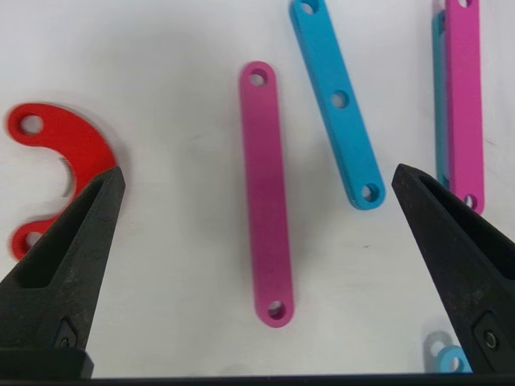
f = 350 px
(1) If you index the photo as a matrix with rows counted from the top, does the pink strip seen at (265, 193) sit in a later row than the light-blue strip seen at (338, 102)?
Solution: yes
(2) After mirroring the image top-to-bottom, which would appear higher, the pink strip seen at (265, 193) or the light-blue strip seen at (338, 102)?
Solution: the pink strip
